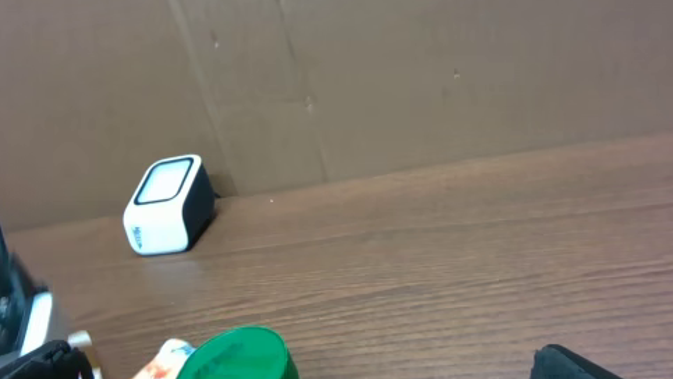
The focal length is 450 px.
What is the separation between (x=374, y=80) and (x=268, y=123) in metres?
0.161

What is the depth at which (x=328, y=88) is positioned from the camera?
0.601 m

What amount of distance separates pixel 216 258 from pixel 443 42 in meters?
0.374

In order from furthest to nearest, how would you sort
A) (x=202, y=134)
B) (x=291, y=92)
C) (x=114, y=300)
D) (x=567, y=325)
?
(x=202, y=134) → (x=291, y=92) → (x=114, y=300) → (x=567, y=325)

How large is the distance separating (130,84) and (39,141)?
0.223 metres

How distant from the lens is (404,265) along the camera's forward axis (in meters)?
0.432

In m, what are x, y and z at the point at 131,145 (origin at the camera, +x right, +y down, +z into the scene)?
(-0.323, -0.069, 0.700)

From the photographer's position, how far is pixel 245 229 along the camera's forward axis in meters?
0.582

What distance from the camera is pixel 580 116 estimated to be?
1.843 ft

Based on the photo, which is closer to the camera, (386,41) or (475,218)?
(475,218)

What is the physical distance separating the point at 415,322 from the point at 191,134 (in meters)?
0.458

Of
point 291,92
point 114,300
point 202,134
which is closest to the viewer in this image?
point 114,300

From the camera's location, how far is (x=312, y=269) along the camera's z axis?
461 mm

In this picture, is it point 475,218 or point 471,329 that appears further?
point 475,218

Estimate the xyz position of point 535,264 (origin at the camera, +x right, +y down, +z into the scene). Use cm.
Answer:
(16.9, 6.4, 39.0)

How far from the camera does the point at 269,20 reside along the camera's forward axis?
1.881 ft

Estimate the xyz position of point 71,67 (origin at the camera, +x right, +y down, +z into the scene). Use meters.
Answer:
(-0.394, -0.182, 0.656)

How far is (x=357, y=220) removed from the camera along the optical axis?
53.4 centimetres

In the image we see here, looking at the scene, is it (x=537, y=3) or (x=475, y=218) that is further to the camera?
(x=537, y=3)

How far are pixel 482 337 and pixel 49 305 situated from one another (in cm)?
28.5

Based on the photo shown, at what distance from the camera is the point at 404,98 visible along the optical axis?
0.589 meters

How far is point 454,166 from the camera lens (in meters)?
0.601

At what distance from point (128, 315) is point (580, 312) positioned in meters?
0.421
